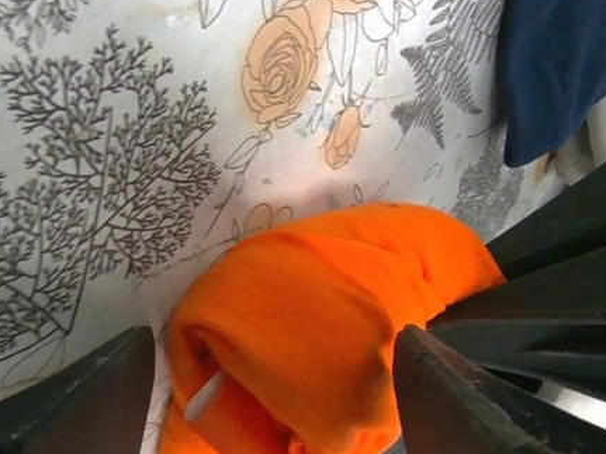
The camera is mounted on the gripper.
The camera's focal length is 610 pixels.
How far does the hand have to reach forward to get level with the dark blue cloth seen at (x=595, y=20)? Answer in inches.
5.7 inches

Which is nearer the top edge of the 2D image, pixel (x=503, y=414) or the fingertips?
The fingertips

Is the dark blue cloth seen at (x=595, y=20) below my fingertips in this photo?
No

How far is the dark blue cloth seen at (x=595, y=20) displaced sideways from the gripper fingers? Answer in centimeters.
Right 12.9 centimeters

